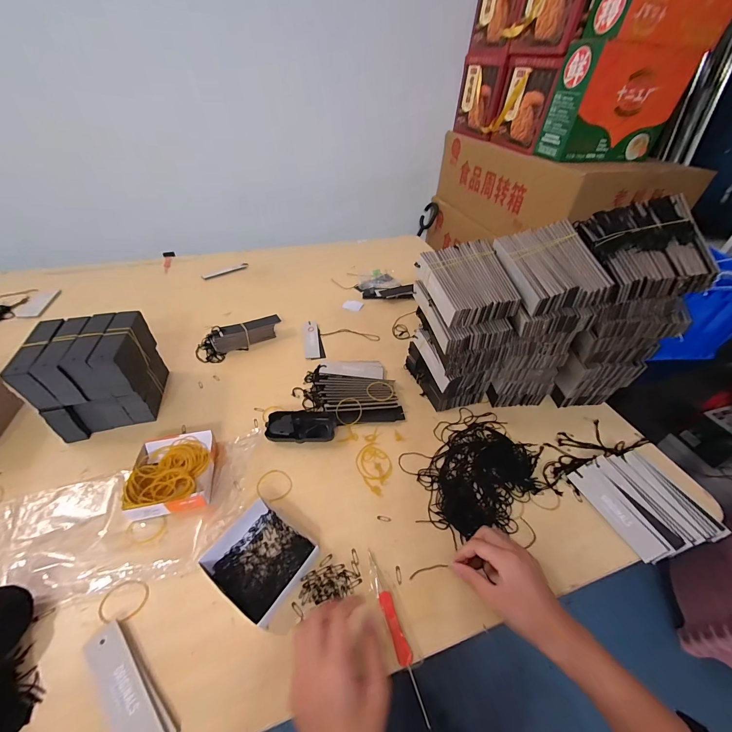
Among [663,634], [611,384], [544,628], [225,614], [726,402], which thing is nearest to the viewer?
[544,628]

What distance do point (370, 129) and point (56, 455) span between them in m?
1.439

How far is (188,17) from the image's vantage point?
0.929 m

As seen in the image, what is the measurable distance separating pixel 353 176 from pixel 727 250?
1.345 m

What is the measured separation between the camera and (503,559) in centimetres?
34.6

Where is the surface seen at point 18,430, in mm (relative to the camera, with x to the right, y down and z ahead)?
(-570, 107, 518)

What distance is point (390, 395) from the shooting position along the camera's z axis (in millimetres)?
567

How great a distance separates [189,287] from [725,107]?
1.828 m

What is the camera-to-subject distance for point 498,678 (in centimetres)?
83.7

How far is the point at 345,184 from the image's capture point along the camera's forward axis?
132.6 cm

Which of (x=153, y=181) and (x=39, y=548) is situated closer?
(x=39, y=548)

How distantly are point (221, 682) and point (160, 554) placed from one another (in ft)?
0.530

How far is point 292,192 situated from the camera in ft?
4.076

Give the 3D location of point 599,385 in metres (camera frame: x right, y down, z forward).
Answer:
(0.391, 0.033, 0.528)

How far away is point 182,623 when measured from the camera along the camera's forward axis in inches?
13.73

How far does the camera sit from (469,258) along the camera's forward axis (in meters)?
0.451

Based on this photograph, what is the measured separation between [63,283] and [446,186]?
4.618ft

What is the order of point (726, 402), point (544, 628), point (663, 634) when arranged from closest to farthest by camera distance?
point (544, 628)
point (663, 634)
point (726, 402)

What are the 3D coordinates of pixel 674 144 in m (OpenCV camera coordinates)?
(1.081, -0.774, 1.105)

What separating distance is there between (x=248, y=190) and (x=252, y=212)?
2.91 inches

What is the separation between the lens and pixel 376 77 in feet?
3.990

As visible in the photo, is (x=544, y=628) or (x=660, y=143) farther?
(x=660, y=143)
